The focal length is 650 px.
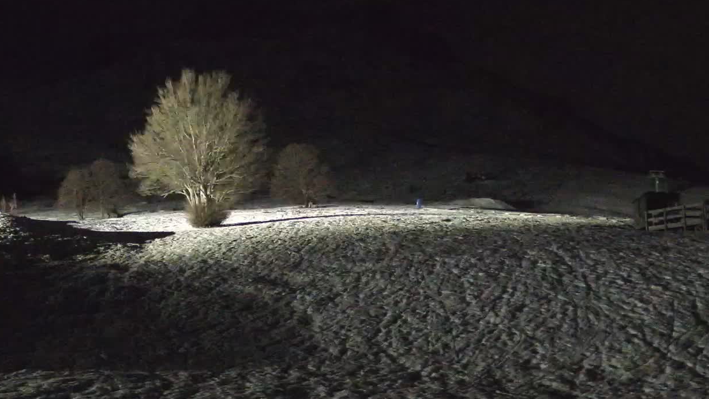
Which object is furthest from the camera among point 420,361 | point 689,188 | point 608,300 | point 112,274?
point 689,188

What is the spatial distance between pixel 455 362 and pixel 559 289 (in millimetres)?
5156

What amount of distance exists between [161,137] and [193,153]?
10.7 ft

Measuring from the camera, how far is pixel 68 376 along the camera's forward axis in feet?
35.4

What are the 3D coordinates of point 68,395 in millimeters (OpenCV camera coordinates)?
(-4187, 2878, 9483)

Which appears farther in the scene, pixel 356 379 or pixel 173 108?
pixel 173 108

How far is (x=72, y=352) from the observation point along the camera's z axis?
12.8 meters

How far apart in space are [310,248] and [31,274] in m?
8.80

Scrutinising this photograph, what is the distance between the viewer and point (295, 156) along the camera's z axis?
205ft

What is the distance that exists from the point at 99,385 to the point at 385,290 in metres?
8.42

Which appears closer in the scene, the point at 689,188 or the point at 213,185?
the point at 213,185

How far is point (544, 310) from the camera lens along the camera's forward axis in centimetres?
1465

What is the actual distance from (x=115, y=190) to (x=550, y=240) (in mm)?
52799

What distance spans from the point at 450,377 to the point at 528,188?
221 feet

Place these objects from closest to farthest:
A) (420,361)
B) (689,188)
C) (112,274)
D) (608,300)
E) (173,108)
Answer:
(420,361), (608,300), (112,274), (173,108), (689,188)

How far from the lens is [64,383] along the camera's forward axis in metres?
10.2

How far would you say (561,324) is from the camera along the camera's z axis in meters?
13.6

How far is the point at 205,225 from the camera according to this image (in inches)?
1415

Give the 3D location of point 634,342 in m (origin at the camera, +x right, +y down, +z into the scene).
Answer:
(5.44, 2.78, 12.30)

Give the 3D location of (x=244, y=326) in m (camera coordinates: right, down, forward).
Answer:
(-2.52, 2.92, 14.79)

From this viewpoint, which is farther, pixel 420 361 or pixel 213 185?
pixel 213 185

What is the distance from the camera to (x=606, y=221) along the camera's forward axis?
32.4 m

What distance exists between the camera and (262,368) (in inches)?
467
